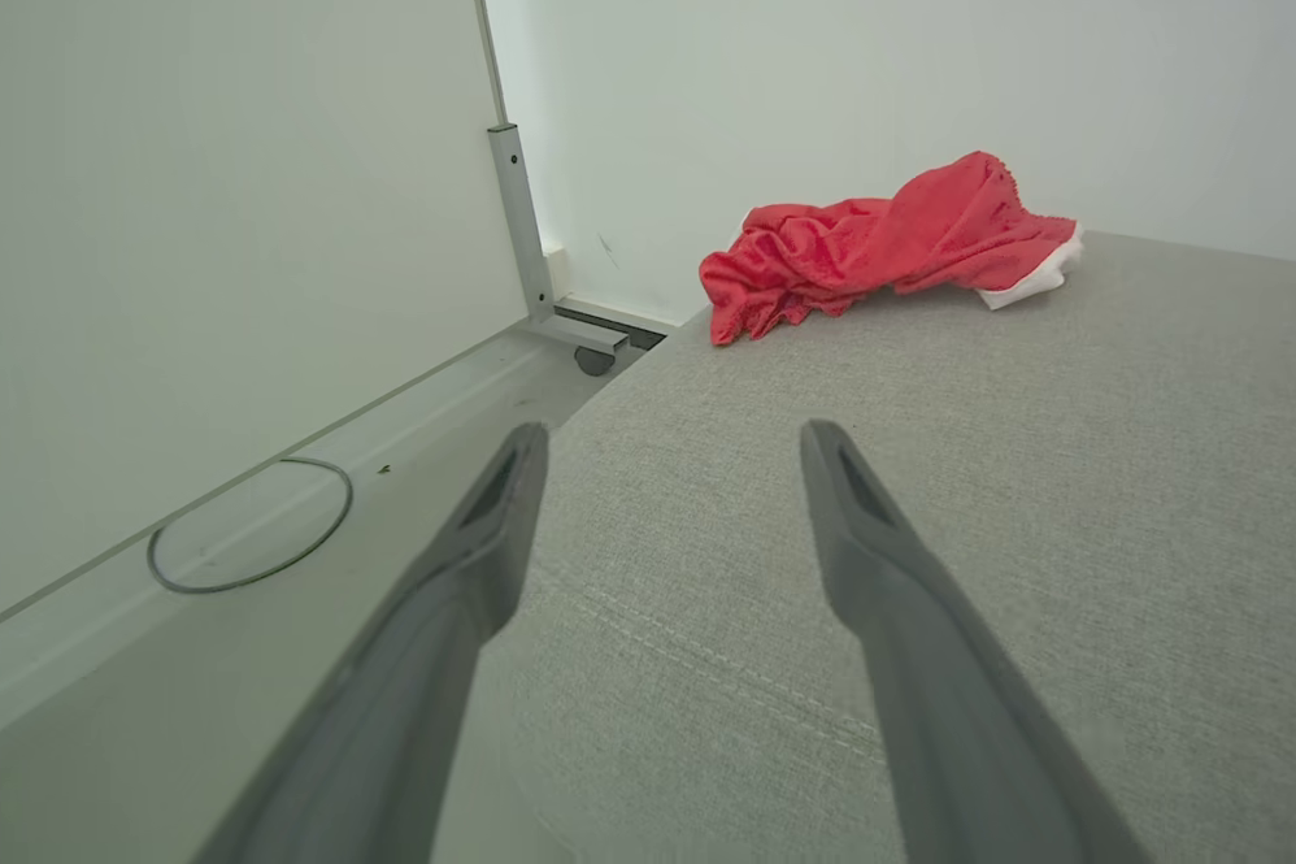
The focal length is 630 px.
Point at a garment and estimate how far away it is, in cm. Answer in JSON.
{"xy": [952, 231], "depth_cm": 37.7}
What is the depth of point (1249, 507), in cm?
24.1
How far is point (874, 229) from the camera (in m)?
0.387
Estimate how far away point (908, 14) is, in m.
0.644
